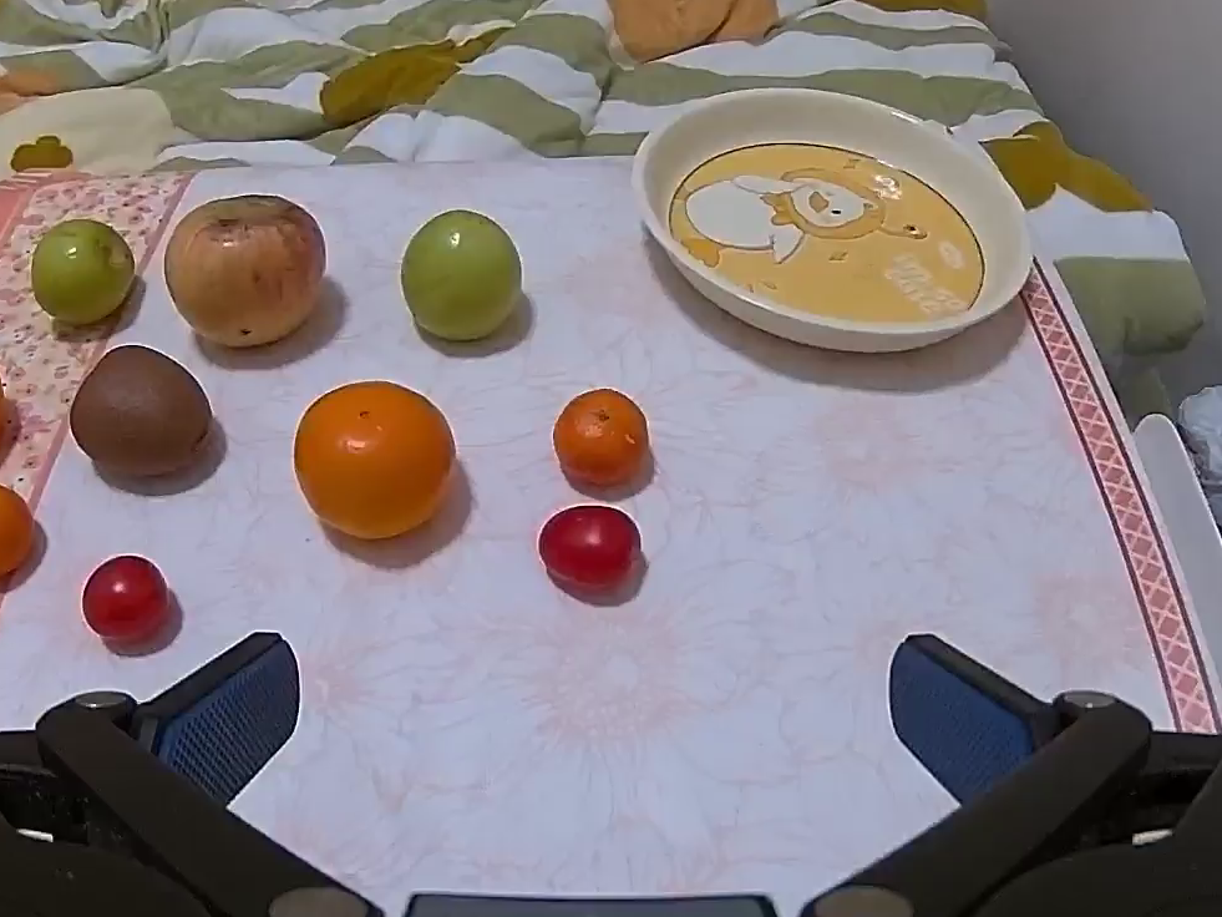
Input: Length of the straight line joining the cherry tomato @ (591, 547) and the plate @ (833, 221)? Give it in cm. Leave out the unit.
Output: 24.4
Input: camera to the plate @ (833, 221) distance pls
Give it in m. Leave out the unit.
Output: 0.464
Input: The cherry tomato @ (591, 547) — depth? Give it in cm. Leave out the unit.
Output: 31.9
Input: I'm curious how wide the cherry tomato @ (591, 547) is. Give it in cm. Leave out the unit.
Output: 3.5
